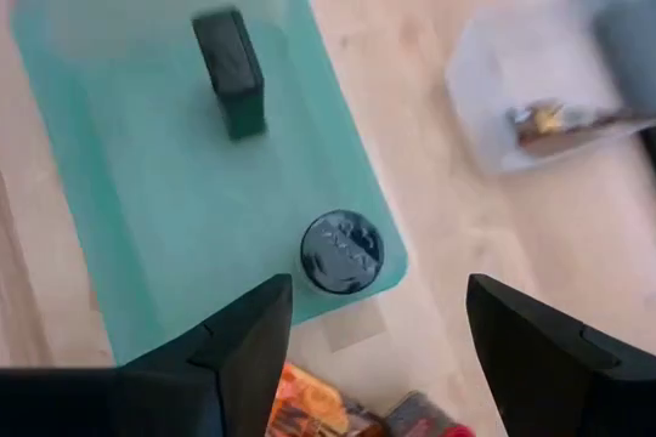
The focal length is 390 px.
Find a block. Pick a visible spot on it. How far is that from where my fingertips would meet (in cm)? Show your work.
Where the fingertips would meet: at (380, 286), depth ~ 10.9 cm
Block: at (230, 71), depth ~ 24.0 cm
Forward = object depth - fingertip depth = 24.0 - 10.9 = 13.1 cm
Right of the fingertips ~ -7.9 cm
Down from the fingertips ~ -11.0 cm
Straight-line distance = sqrt(forward**2 + right**2 + down**2) = sqrt(13.1**2 + (-7.9)**2 + (-11.0)**2) = 18.8 cm
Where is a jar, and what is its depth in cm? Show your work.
Pixel: (340, 253)
Opposite edges: (342, 209), (342, 294)
Size in pixels = 294 - 209 = 85 px
Real size ~ 4.4 cm
Distance from the camera = focal length * real size / size in pixels = 390 * 4.4 / 85 = 20.2 cm
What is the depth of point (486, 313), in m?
0.092
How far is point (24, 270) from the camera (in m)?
0.280
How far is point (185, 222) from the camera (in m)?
0.303
